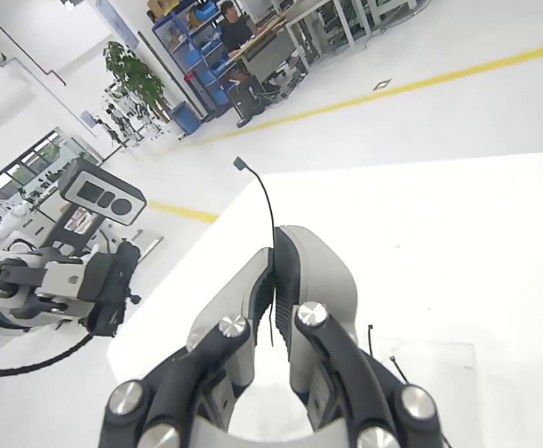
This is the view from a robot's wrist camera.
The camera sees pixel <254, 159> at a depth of 3.0 m.
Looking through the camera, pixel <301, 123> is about 2.9 m away.
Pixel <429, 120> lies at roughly 1.8 m from the camera.
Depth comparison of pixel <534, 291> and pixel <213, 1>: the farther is pixel <213, 1>.
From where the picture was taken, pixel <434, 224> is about 0.4 m away.
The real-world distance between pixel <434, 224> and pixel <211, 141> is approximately 4.3 m.
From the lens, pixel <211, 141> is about 4.3 m away.
